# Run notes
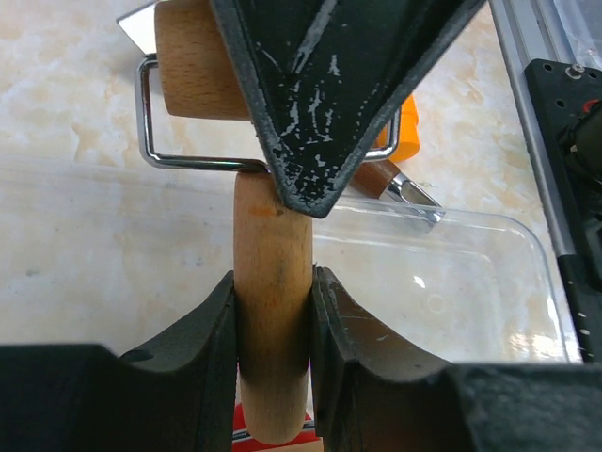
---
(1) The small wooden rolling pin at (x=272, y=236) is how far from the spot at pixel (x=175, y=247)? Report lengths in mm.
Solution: 127 mm.
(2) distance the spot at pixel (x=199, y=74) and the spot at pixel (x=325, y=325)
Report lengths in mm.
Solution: 66 mm.
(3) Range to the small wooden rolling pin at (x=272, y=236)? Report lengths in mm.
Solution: 108 mm.
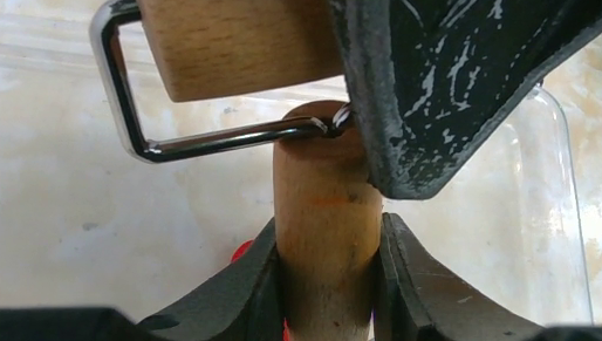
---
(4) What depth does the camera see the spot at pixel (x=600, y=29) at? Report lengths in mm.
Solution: 65 mm.
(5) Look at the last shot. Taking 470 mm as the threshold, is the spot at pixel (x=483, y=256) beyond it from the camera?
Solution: No.
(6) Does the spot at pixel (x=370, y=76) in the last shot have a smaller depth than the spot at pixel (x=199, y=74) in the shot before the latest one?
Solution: Yes.
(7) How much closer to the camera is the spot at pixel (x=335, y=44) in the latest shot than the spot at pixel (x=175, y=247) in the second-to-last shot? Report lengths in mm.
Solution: 150 mm.
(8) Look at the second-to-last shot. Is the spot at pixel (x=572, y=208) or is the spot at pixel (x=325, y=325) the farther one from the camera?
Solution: The spot at pixel (x=572, y=208).
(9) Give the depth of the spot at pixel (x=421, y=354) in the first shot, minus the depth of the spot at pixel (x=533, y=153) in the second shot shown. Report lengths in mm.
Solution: -206 mm.
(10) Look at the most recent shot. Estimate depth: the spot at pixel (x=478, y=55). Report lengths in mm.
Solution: 65 mm.
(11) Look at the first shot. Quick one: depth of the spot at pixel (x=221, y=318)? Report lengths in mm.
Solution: 98 mm.
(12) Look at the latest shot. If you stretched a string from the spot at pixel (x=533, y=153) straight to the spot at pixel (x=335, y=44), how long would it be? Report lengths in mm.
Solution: 255 mm.
